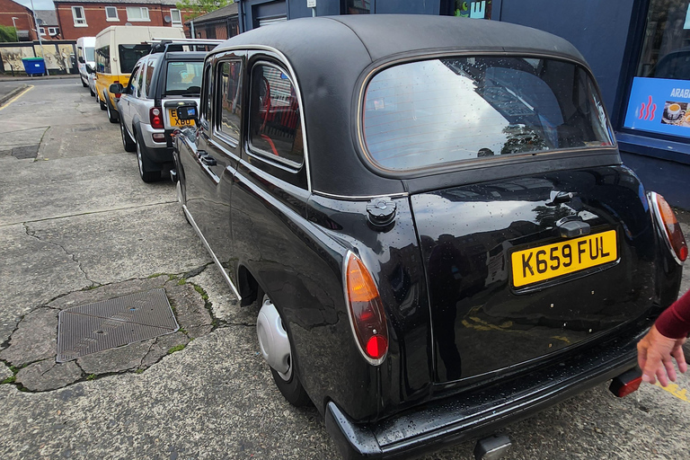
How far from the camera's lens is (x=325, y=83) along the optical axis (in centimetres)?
206

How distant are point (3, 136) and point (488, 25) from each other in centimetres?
1300

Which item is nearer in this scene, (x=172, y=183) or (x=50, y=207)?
(x=50, y=207)

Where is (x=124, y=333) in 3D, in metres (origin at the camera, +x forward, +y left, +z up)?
(3.35, 1.60, -0.75)

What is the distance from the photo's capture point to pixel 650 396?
269cm

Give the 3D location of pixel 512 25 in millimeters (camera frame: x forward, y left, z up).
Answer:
(2562, -926, 1130)

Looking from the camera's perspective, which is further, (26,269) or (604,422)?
(26,269)

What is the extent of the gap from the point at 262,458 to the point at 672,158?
544 centimetres

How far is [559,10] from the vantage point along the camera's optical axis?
621 centimetres

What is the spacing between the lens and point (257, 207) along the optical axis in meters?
2.51

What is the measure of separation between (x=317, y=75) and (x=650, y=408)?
2.55m

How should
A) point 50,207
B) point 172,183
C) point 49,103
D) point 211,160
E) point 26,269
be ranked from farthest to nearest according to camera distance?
point 49,103, point 172,183, point 50,207, point 26,269, point 211,160

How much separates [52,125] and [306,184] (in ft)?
45.8

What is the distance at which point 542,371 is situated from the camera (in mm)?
2018

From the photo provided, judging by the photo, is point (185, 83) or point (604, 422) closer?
point (604, 422)

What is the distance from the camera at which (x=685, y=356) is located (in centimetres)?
300

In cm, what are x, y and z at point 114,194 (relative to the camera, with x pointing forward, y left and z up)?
(677, 336, 52)

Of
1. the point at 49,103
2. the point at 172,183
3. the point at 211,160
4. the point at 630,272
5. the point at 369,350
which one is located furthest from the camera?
the point at 49,103

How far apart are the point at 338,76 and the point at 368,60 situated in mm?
155

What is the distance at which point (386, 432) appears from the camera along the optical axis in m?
1.70

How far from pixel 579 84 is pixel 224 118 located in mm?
2230

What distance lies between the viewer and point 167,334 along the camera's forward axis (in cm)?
335

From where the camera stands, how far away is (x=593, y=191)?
2107 millimetres
